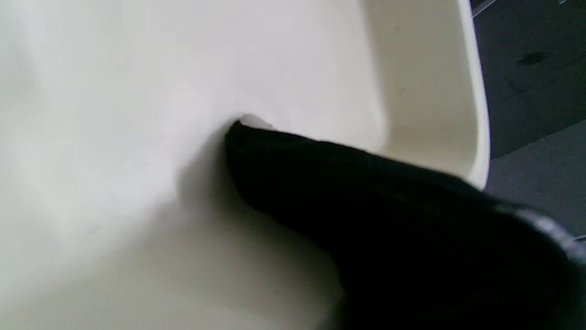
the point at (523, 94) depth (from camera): 70.1 in.
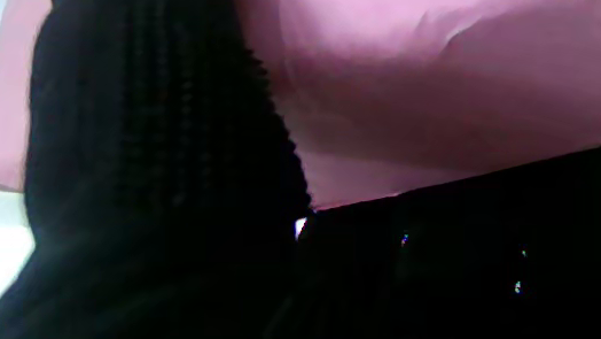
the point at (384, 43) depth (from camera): 3.0 in.
